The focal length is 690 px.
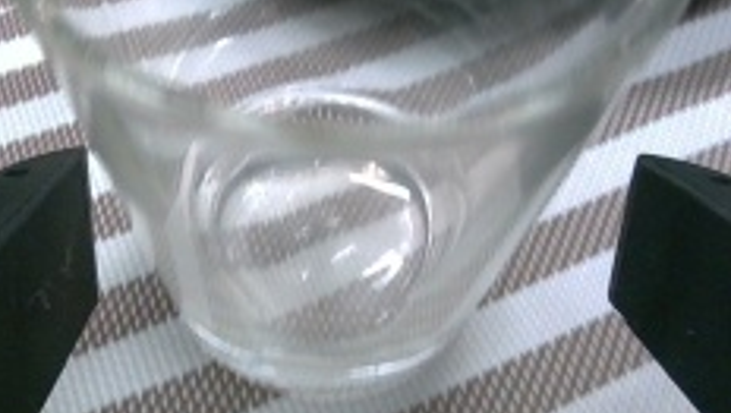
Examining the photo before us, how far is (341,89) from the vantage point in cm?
16.8

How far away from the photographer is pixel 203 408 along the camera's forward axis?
126mm

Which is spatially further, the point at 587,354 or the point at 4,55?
the point at 4,55

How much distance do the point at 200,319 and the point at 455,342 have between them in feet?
0.162

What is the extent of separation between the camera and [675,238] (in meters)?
0.092

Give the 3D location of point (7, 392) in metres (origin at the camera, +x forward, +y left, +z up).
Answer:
(0.072, 0.039, -0.020)

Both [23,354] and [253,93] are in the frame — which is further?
[253,93]

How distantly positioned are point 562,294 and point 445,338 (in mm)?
27

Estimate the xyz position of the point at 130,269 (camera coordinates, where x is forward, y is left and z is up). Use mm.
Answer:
(138, 49, -13)

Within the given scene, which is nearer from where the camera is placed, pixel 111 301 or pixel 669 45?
pixel 111 301

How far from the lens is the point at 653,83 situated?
0.578ft

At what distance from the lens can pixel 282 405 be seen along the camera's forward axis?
0.128m

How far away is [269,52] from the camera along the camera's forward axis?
17.2cm

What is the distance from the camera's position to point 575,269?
0.148 m

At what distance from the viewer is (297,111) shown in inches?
6.42

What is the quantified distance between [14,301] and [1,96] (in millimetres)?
106

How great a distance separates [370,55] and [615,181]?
6.5 cm
